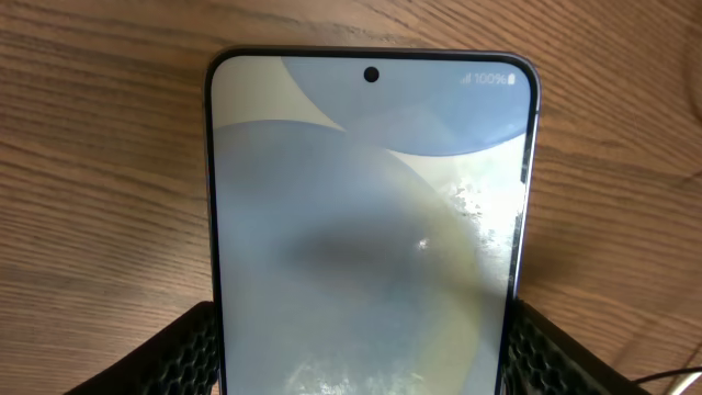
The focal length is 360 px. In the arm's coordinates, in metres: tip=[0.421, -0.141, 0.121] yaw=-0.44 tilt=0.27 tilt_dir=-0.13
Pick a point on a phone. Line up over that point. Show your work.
Phone: at (371, 140)
Going straight down, the gripper lands at: (348, 324)
Offset right in the image ≈ 0.006 m
Offset up in the image ≈ 0.049 m
Image right, in the arm's axes = (cos(yaw), sin(yaw)) = (cos(-0.44), sin(-0.44)) = (0.905, -0.426)
Image up, in the arm's axes = (-sin(yaw), cos(yaw)) = (0.426, 0.905)
Move = offset right * image right + offset up * image up = 0.006 * (0.905, -0.426) + 0.049 * (0.426, 0.905) = (0.026, 0.042) m
Goal = tip + move = (0.421, -0.141) + (0.026, 0.042) = (0.447, -0.099) m
Distance to move = sqrt(0.026^2 + 0.042^2) = 0.049 m
Lined up already (within 0.02 m)? 0.049 >= 0.02, so no
